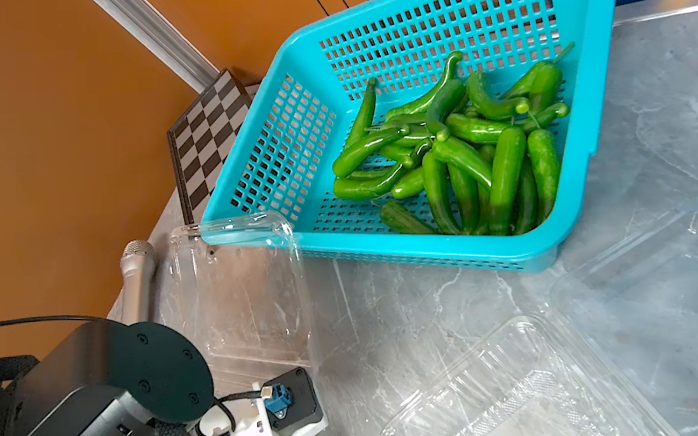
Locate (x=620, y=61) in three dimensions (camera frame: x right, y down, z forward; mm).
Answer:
(236, -126, 368)

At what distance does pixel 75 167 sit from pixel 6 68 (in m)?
0.15

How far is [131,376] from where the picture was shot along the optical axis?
0.20 meters

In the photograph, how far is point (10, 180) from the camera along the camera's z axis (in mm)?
638

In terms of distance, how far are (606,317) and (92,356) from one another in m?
0.30

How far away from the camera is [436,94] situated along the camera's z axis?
45.1cm

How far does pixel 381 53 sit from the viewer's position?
478 mm

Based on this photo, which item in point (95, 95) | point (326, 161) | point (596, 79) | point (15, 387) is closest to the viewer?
point (15, 387)

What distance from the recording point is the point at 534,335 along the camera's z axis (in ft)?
0.99

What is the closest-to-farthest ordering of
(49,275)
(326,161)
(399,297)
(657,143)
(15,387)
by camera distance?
(15,387) → (657,143) → (399,297) → (326,161) → (49,275)

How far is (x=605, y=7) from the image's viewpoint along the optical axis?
0.888 feet

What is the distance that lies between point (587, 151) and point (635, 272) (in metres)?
0.11

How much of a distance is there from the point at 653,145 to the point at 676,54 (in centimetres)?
8.2

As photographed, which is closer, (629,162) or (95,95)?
(629,162)

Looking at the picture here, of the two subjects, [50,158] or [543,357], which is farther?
[50,158]

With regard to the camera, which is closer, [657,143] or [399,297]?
[657,143]

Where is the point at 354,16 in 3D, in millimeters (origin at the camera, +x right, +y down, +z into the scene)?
(7, -195, 458)

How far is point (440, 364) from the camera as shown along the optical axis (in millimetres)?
333

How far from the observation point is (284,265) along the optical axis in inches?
19.78

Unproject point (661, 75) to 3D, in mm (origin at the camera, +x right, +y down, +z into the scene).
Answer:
(253, -107, 339)

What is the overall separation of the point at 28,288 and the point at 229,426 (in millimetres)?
540

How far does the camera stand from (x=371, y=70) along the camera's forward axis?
1.646 feet
